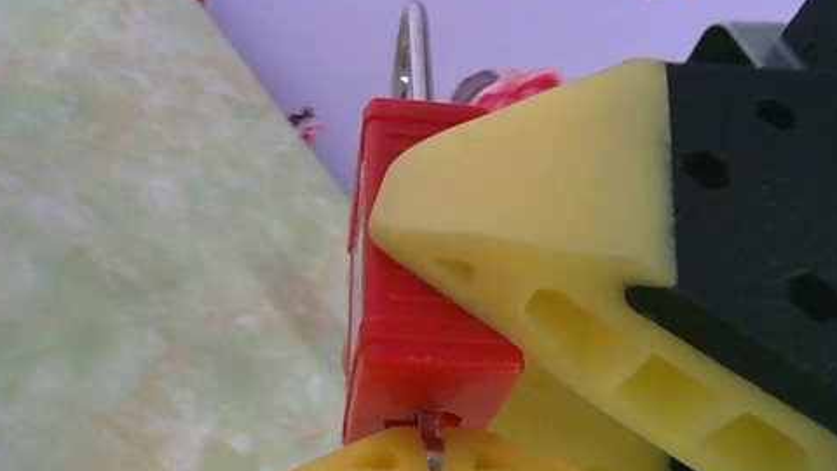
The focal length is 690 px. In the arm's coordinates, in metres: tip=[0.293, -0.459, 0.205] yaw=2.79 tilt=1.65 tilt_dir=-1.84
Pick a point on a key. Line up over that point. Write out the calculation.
Key: pixel (429, 430)
Going straight down, the gripper lands at: (435, 419)
Gap right in the image ≈ -0.005 m
Gap up in the image ≈ -0.008 m
Image right, in the arm's axes = (cos(yaw), sin(yaw)) = (cos(2.79), sin(2.79)) = (-0.939, 0.344)
Image up, in the arm's axes = (-sin(yaw), cos(yaw)) = (-0.344, -0.939)
Move = gap right × image right + gap up × image up = -0.005 × (-0.939, 0.344) + (-0.008) × (-0.344, -0.939) = (0.007, 0.006) m
Goal = tip + move = (0.293, -0.459) + (0.007, 0.006) = (0.300, -0.453) m
Distance to move = √(0.007² + 0.006²) = 0.009 m
Lined up before the move (within 0.02 m)? 0.009 < 0.02, so yes
